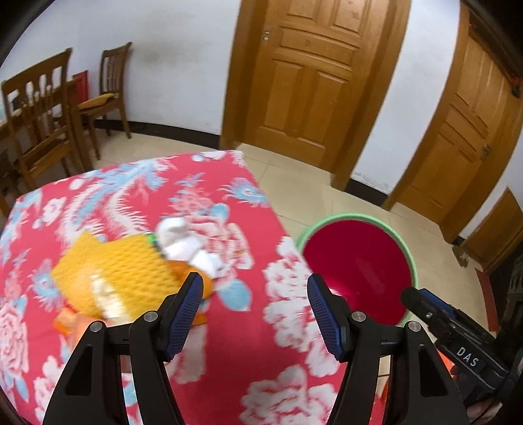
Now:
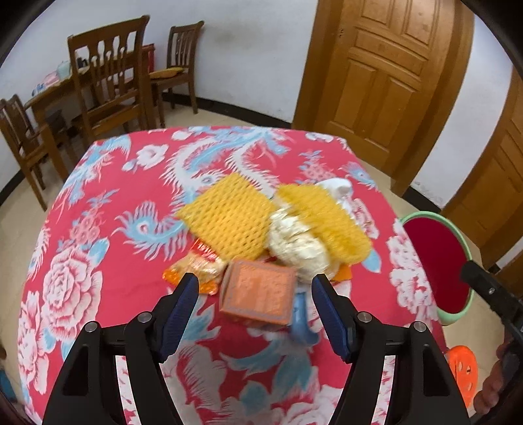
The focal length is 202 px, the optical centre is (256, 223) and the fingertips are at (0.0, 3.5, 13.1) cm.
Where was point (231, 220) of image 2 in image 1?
[80, 278]
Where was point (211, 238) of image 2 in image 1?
[69, 295]
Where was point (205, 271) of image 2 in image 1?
[71, 323]
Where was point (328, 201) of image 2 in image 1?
[143, 252]
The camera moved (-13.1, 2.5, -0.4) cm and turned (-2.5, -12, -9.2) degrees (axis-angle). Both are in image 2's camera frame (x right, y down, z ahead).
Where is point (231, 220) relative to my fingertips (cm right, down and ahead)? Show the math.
Match in image 1: (80, 278)
Lens distortion: too large to triangulate
Depth by eye ≈ 18.7 cm
Right of the camera = (x - centre x) · depth / focal length = (231 - 256) · 18.7 / 202 = -2.3 cm
Down from the camera = (y - centre y) · depth / focal length = (220 - 223) · 18.7 / 202 = -0.3 cm
From the fingertips = (right, down, depth) - fingertips = (-2.3, -0.3, 18.7) - (0.0, 3.5, 13.1) = (-2.3, -3.8, 5.6) cm
Between the fingers? no
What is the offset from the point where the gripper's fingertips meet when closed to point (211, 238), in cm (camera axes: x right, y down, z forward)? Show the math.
Match in image 1: (69, 295)
Lens distortion: too large to triangulate
Depth by eye ≈ 17.5 cm
Right of the camera = (x - centre x) · depth / focal length = (211 - 256) · 17.5 / 202 = -3.9 cm
Down from the camera = (y - centre y) · depth / focal length = (238 - 223) · 17.5 / 202 = 1.3 cm
From the fingertips = (right, down, depth) - fingertips = (-3.9, 1.3, 17.5) - (0.0, 3.5, 13.1) = (-3.9, -2.2, 4.4) cm
Between the fingers? no
